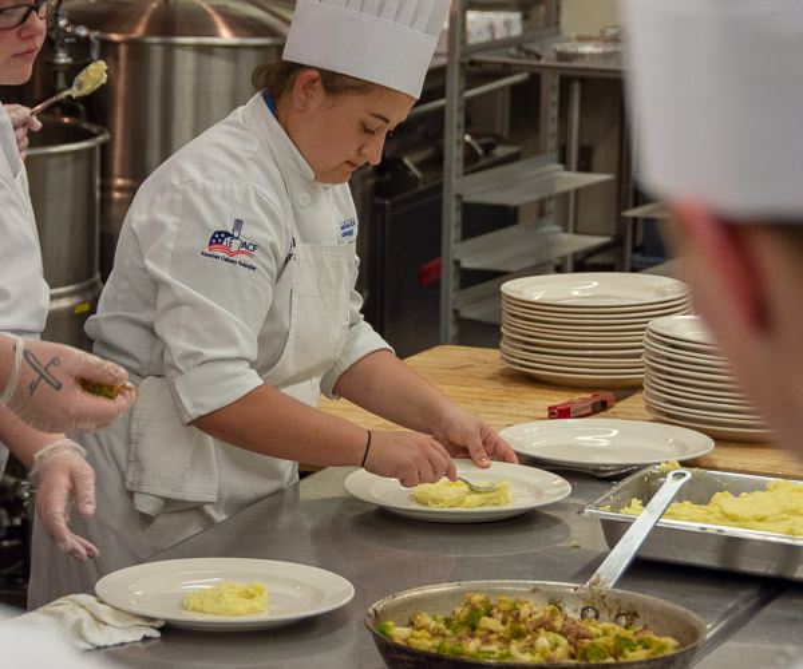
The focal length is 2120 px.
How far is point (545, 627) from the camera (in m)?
2.192
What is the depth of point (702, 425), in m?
3.923
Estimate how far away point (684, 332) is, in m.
4.227
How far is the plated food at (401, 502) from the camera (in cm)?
329.3
